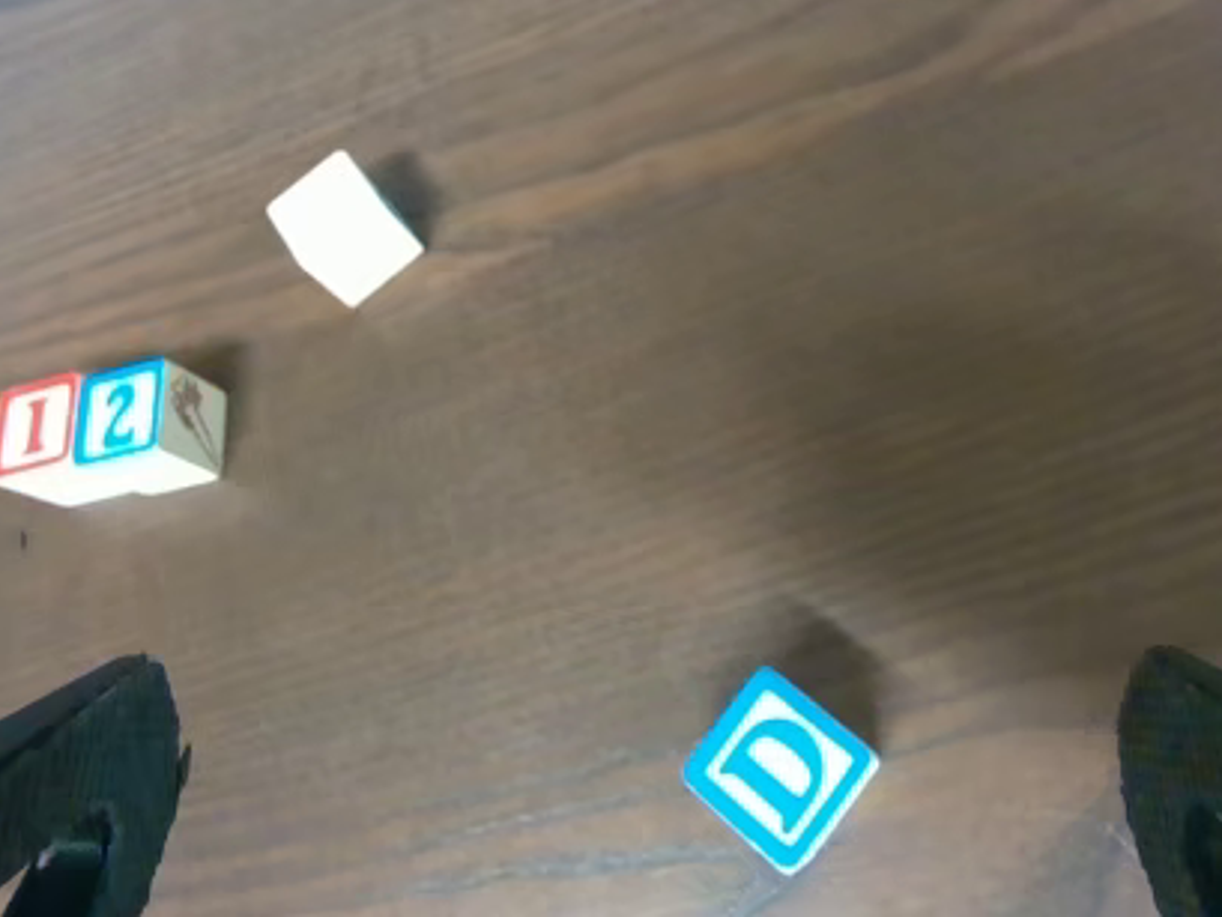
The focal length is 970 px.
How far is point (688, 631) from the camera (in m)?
0.245
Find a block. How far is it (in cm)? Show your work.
Position in the image: (778, 769)
Edge pixels: (718, 724), (840, 821)
Apparent size = √((840 − 718)² + (821 − 724)²) = 156 px
True size ≈ 3.0 cm
Distance from the camera = focal length × true size ÷ apparent size = 970 × 3.0 ÷ 156 = 18.7 cm
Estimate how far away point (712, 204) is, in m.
0.291
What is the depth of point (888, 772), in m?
0.221
